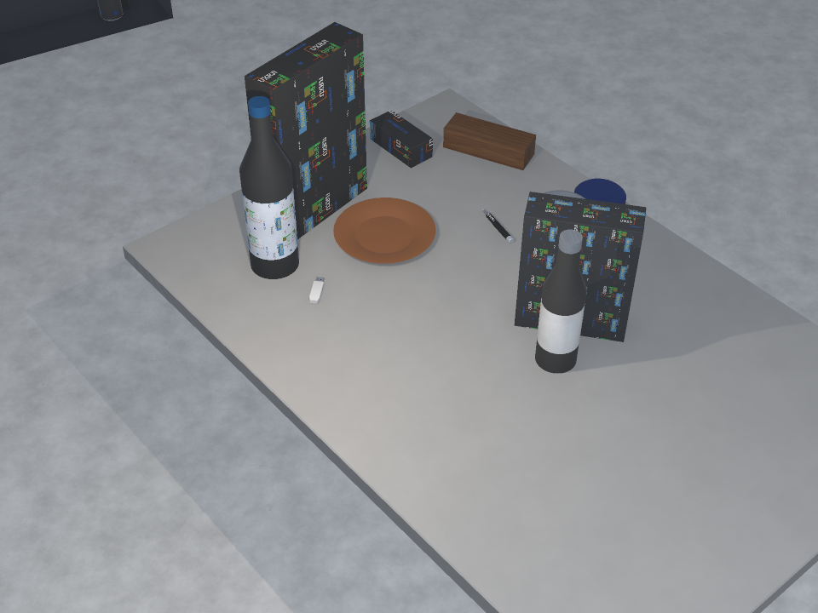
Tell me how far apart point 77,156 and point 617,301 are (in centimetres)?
183.5

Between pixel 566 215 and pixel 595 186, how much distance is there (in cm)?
35.2

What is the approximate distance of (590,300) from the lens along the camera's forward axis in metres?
1.718

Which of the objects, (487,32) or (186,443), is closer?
(186,443)

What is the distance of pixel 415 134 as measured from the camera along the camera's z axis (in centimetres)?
206.4

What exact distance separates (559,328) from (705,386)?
23.2 centimetres

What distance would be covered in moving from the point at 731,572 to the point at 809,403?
0.320 meters

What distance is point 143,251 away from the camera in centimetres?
190.3

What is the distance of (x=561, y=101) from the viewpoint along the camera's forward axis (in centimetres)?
327.2

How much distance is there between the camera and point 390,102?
3267mm

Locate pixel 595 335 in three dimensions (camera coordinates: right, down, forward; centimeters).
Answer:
(27.3, 4.2, 176.2)

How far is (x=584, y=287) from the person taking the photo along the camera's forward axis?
163.1cm

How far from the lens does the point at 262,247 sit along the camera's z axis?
5.950 ft

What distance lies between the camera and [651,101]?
10.740ft

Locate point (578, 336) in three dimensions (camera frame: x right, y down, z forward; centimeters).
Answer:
(23.7, 4.2, 168.1)

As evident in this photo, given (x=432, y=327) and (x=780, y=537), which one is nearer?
(x=780, y=537)

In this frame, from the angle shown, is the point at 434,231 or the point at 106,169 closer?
the point at 434,231
